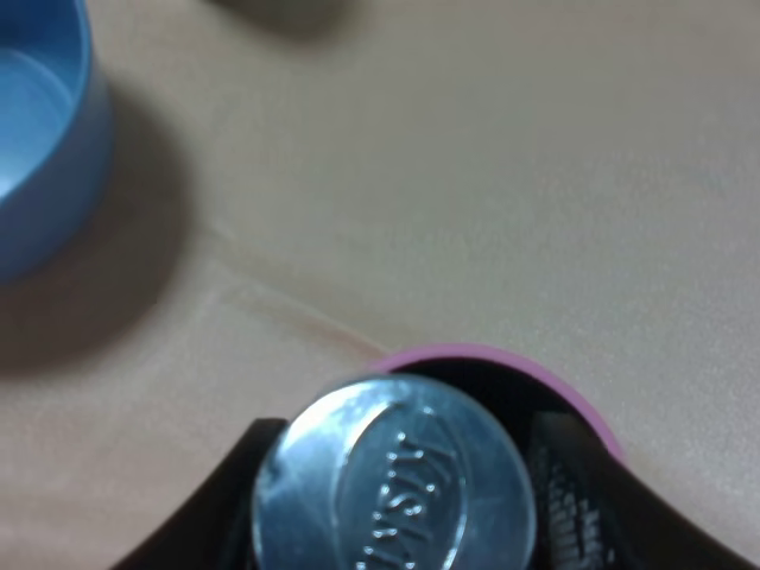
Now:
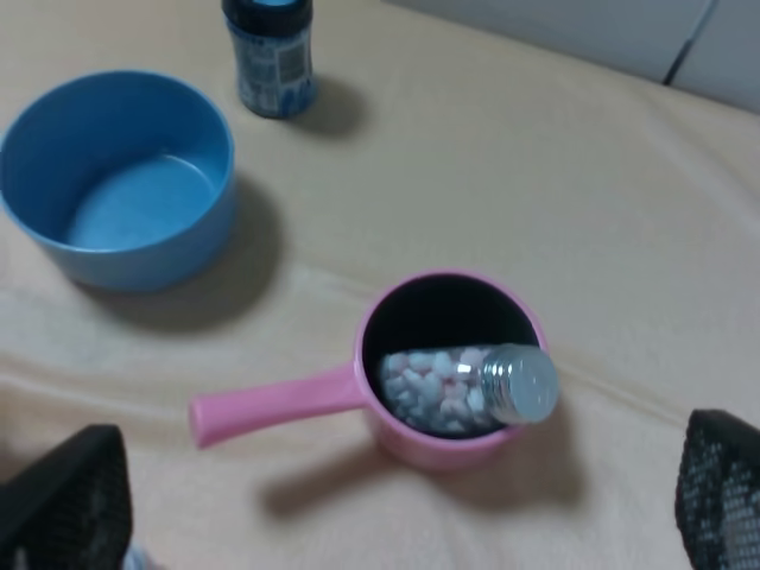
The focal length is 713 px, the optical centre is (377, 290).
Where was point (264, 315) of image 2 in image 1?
[141, 355]
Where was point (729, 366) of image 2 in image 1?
out of view
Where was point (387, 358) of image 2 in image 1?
hidden
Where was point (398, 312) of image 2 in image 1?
hidden
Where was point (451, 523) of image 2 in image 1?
out of view
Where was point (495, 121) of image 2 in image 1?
[567, 35]
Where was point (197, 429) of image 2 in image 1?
out of view
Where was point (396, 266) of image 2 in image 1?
[380, 281]
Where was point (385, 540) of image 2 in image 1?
out of view
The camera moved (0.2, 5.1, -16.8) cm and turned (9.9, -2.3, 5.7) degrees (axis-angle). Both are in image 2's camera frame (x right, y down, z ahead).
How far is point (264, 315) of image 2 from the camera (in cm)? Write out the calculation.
In image 1: (141, 355)
Lens distortion: small
Without the rotation = (141, 355) rotated by (-9.9, 2.3, -5.7) degrees = (179, 503)
Parallax in y = 503 - 315 = 188 px
Pixels from centre = 503 - 290 = 213 px
Depth = (focal length * move down - pixels from centre * move ahead) / parallax = (713 * 5.1 - 213 * (-16.8)) / 188 = (3636.3 - (-3578.4)) / 188 = 7214.7 / 188 = 38.4 cm
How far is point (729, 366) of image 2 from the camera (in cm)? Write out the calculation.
In image 1: out of view, so can't triangulate
Estimated depth ~ 38.5 cm
